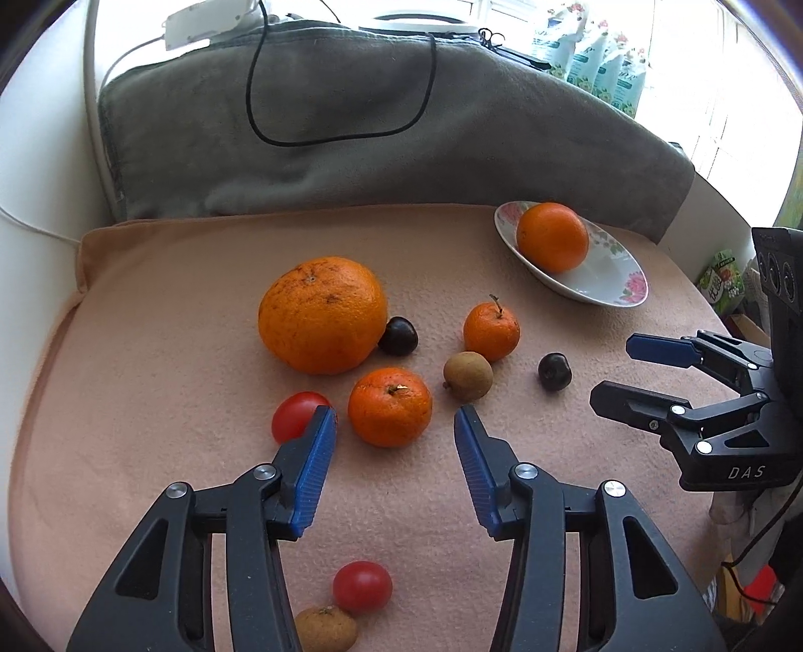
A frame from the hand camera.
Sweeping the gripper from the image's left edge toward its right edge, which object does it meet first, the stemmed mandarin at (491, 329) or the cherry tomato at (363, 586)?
The cherry tomato
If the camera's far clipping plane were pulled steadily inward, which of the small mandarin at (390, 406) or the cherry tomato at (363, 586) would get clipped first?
The small mandarin
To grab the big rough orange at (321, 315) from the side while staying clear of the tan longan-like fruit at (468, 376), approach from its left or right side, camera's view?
Left
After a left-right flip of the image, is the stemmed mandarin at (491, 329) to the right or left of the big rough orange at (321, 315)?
Left
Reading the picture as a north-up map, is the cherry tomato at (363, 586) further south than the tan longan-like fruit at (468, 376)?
Yes
